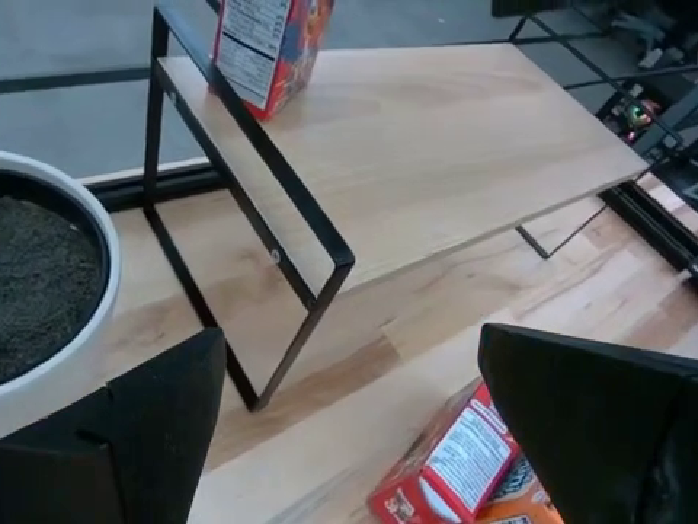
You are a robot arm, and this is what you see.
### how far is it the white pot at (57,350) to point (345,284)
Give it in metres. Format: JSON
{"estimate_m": 0.134}

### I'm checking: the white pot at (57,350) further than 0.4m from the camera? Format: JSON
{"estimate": false}

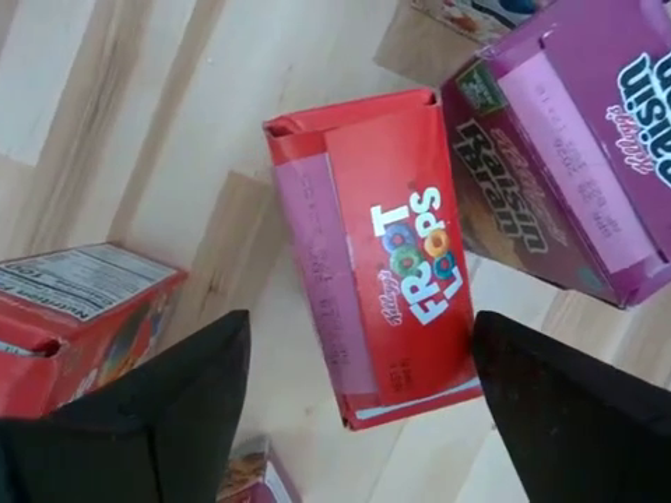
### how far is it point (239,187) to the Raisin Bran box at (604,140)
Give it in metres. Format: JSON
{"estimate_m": 0.160}

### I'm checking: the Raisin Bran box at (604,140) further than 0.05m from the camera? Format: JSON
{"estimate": true}

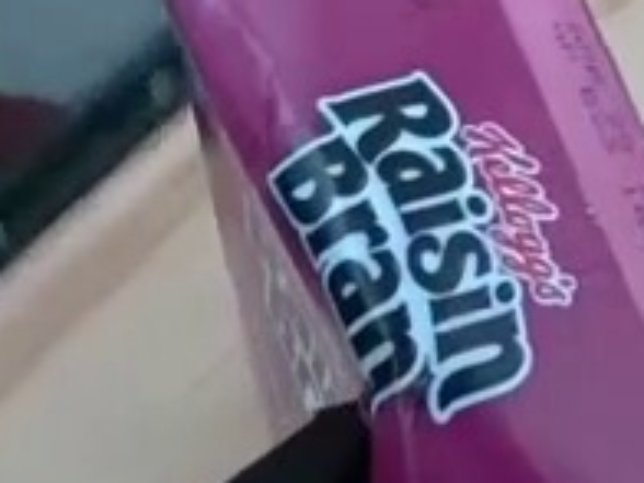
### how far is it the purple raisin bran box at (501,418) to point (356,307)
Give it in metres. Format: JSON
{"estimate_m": 0.016}

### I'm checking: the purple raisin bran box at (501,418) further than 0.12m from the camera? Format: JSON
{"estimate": false}

